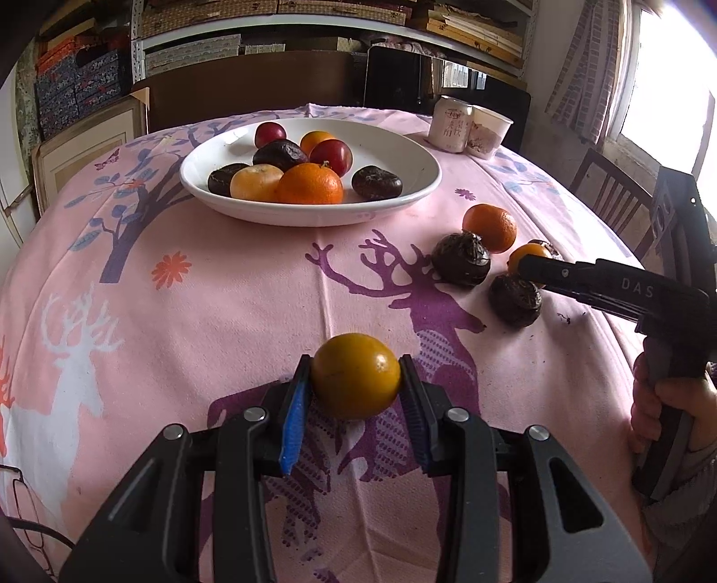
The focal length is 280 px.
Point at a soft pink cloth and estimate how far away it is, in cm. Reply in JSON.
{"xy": [145, 308], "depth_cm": 13.8}
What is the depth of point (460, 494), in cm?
4.8
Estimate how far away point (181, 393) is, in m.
0.112
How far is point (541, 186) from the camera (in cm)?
34.4
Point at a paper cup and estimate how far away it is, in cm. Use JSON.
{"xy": [489, 126], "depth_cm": 34.4}
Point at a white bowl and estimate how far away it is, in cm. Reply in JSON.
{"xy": [377, 146], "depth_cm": 31.2}
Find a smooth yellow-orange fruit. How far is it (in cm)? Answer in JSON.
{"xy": [354, 371], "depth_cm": 9.8}
